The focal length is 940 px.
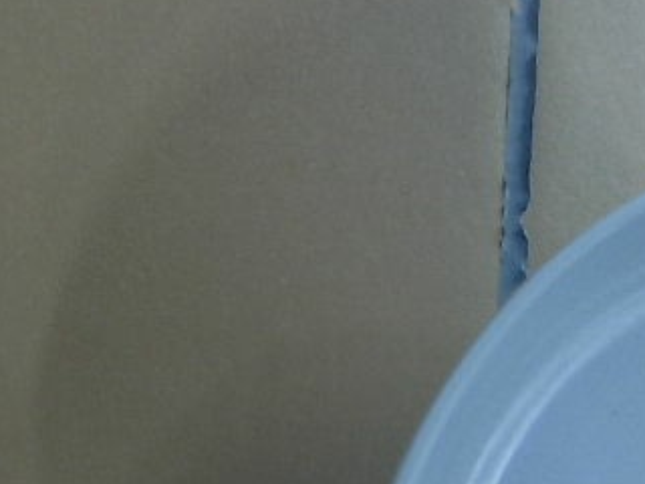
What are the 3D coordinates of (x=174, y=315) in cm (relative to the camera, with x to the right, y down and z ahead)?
(-3.3, 1.6, 20.7)

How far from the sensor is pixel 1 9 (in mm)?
187

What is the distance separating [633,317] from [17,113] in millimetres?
133

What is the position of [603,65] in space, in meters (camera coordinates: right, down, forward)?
(0.081, -0.051, 0.272)

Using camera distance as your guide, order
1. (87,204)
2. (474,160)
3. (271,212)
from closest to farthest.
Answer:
(87,204) < (271,212) < (474,160)

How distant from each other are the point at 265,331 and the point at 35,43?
0.081m

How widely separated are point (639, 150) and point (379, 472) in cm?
12.5

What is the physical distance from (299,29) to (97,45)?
0.050m

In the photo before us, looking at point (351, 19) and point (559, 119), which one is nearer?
point (351, 19)

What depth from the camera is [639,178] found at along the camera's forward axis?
0.919 ft

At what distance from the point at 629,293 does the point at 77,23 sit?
127 millimetres

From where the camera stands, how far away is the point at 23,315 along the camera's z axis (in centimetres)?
19.0

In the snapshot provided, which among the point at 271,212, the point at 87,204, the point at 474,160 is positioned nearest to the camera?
the point at 87,204

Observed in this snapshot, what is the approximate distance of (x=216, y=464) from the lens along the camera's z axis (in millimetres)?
212

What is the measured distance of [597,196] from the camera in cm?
27.1

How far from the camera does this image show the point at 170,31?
0.205 m

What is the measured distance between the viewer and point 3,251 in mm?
188

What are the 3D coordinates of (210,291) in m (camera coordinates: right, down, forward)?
(-0.025, 0.011, 0.211)

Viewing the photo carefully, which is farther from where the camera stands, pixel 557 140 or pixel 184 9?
pixel 557 140

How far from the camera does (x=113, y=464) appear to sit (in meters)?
0.200

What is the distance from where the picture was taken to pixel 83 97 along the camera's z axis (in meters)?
0.196

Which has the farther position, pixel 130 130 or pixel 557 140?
pixel 557 140

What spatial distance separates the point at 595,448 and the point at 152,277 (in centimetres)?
10.0
